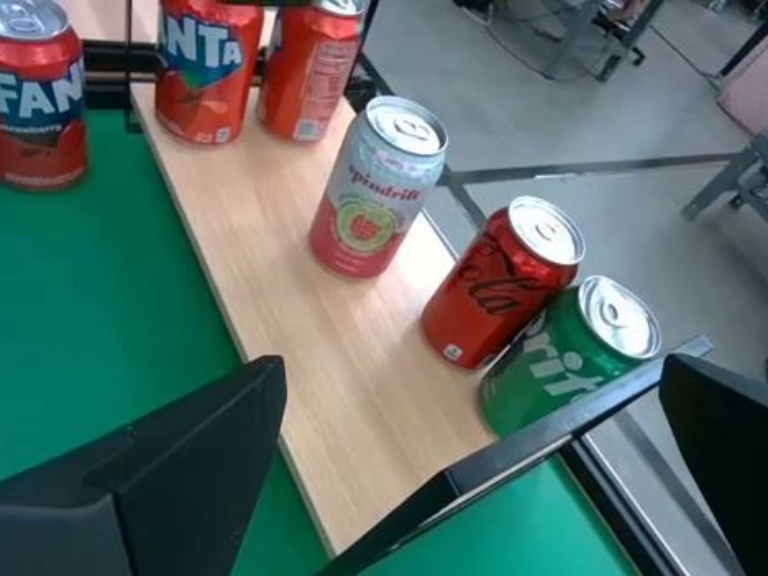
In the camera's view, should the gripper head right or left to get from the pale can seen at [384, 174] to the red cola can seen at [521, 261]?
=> right
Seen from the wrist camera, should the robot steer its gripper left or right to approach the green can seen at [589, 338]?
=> right
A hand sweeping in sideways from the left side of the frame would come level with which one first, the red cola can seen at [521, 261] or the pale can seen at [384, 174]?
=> the pale can
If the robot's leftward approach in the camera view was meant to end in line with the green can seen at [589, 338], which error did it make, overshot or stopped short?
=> overshot
